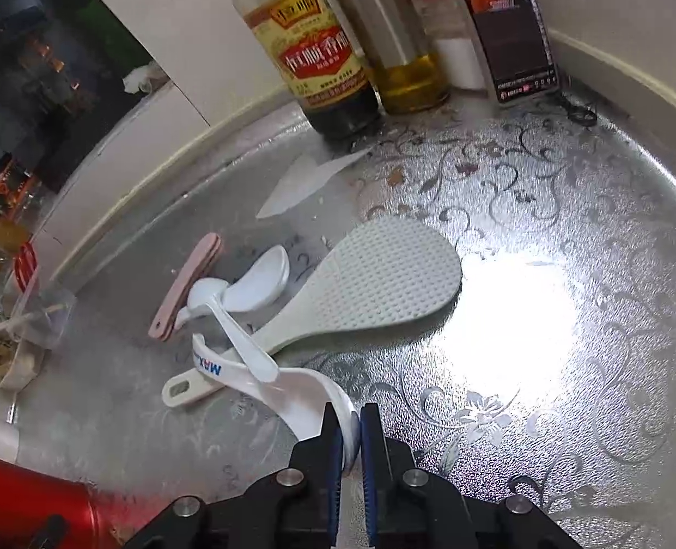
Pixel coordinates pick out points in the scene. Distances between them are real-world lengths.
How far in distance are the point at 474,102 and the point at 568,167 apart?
112 millimetres

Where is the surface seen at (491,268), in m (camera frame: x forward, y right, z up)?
(0.152, 0.075, 0.004)

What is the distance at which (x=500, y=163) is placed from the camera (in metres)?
0.190

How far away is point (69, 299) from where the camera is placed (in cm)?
39.9

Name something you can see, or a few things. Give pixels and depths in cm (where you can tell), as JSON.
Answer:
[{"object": "oil bottle", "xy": [390, 38], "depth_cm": 22.0}, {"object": "pink stick", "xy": [189, 283]}, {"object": "paper scrap", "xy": [303, 185], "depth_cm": 26.2}, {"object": "small white spoon", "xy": [262, 280], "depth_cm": 18.9}, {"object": "rice paddle", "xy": [385, 278], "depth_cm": 16.2}, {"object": "sauce bottle", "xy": [309, 49], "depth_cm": 21.3}]

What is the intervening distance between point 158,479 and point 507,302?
0.229 meters

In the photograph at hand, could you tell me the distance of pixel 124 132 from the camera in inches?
11.74

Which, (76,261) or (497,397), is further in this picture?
(76,261)

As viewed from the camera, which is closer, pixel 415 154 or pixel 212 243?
pixel 415 154

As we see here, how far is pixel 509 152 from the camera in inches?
7.57

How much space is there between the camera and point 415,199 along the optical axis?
201 mm

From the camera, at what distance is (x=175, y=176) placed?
1.138ft

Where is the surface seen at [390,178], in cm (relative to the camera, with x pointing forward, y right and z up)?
(22.2, 3.6, 6.7)

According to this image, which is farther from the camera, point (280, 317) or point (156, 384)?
point (156, 384)

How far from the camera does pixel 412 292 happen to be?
0.152 meters

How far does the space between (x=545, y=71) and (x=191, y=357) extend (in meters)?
0.353

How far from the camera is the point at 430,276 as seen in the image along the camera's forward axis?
15.4cm

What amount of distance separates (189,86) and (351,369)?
0.319 metres
